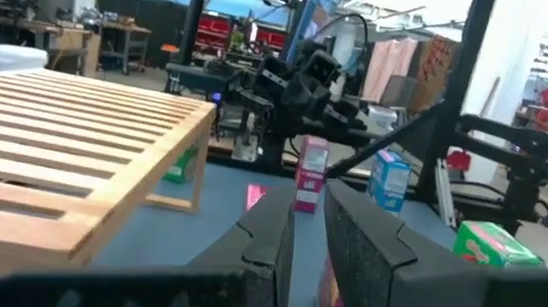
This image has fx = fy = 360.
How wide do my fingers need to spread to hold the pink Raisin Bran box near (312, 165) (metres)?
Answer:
A gripper closing on the pink Raisin Bran box near (312, 165) needs an opening of about 0.045 m.
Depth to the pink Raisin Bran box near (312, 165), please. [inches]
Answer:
The estimated depth of the pink Raisin Bran box near (312, 165) from the camera is 23.9 in.
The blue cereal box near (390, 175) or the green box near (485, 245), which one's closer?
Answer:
Checking the green box near (485, 245) against the blue cereal box near (390, 175), the one with less depth is the green box.
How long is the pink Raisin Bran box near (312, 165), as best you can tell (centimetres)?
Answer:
Lengthwise, the pink Raisin Bran box near (312, 165) comes in at around 13.0 cm.
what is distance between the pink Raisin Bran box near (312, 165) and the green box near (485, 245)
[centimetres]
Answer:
The 3D distance between the pink Raisin Bran box near (312, 165) and the green box near (485, 245) comes to 30.2 cm.
